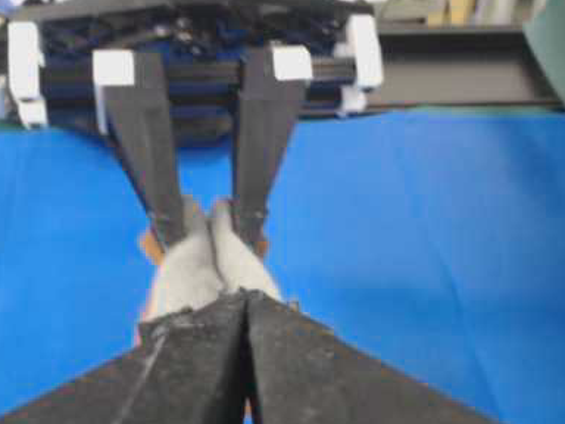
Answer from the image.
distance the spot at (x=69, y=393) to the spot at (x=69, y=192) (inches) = 24.1
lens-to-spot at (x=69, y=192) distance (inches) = 27.1
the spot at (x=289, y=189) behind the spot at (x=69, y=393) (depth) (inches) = 24.0
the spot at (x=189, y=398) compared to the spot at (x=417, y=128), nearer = spot at (x=189, y=398)
